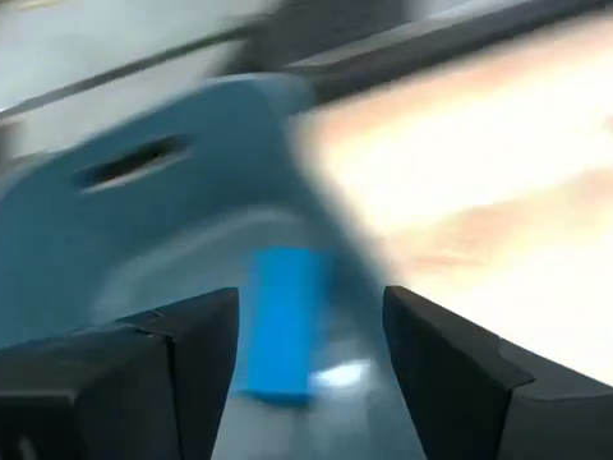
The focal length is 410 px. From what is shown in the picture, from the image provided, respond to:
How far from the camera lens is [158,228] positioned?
0.694 ft

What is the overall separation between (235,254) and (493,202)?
0.141m

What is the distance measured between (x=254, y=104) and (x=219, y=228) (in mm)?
78

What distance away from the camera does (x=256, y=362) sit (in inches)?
6.80

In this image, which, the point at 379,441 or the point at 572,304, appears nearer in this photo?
the point at 379,441

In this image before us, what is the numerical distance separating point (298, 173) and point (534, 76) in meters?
0.173

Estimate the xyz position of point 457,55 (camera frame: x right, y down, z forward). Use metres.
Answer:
(0.096, -0.112, 0.274)

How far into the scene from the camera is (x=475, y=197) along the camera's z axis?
0.232 meters

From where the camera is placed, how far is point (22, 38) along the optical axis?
1770mm

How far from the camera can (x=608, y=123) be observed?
0.799 ft

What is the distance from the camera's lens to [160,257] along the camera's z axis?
22.4 centimetres

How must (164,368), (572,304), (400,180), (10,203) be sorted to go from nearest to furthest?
(164,368)
(10,203)
(572,304)
(400,180)

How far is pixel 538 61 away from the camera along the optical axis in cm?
27.1

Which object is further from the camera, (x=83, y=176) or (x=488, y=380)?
(x=83, y=176)

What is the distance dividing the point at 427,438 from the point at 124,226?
171mm

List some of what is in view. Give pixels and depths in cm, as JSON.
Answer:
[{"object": "dark blue block", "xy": [281, 320], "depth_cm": 17.7}]

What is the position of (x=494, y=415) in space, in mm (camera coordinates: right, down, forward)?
(27, 27, 62)

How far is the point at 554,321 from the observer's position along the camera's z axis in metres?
0.197
